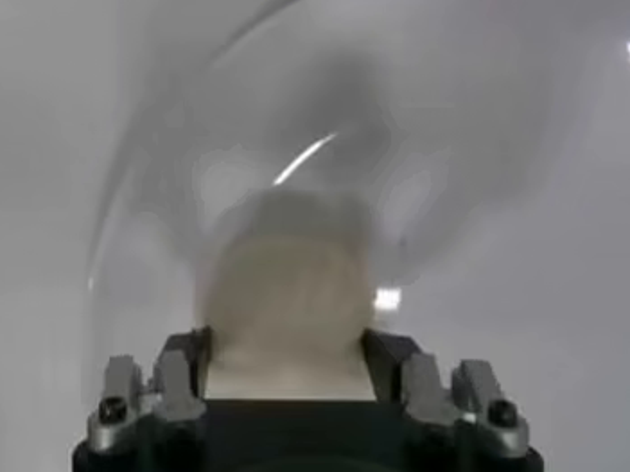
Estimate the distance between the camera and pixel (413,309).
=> approximately 10.4 in
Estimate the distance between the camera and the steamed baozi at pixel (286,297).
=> approximately 9.4 in
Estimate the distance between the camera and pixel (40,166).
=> approximately 9.8 in
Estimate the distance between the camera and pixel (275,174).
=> approximately 9.7 in
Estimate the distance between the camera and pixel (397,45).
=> approximately 9.3 in
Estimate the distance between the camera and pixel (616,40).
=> approximately 9.3 in
